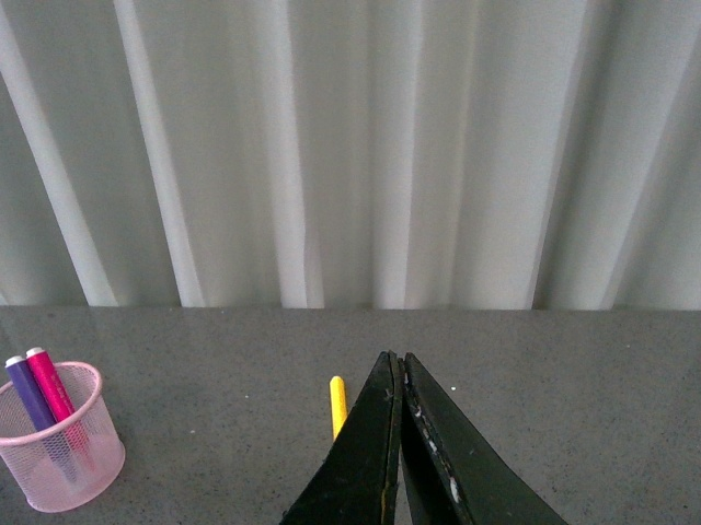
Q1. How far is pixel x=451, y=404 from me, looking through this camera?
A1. 7.8 cm

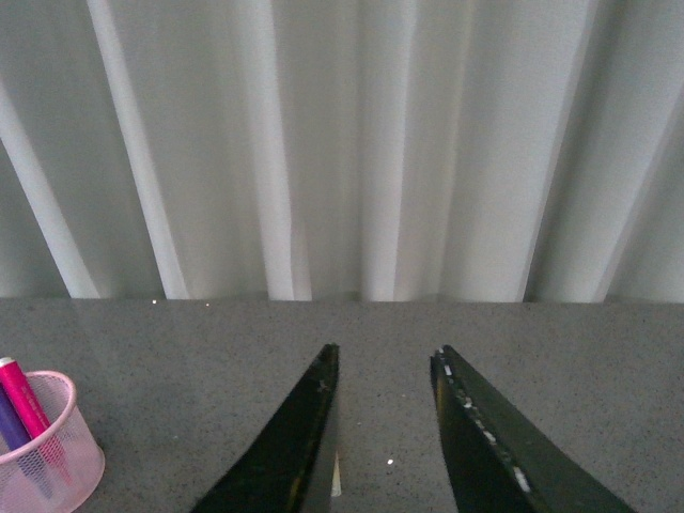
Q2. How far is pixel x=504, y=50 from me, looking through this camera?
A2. 46.0 cm

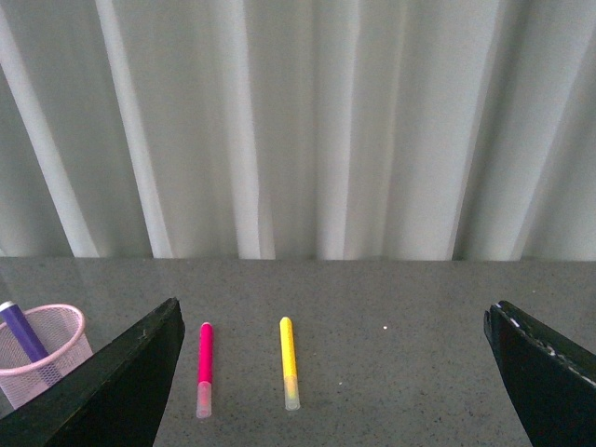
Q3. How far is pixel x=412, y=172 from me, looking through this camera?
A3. 59.3 cm

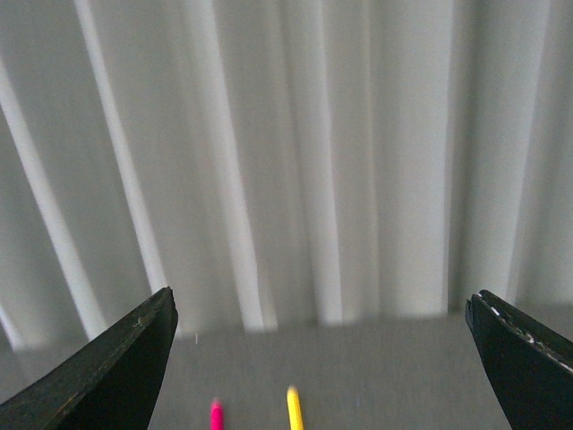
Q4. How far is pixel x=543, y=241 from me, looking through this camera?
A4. 61.1 cm

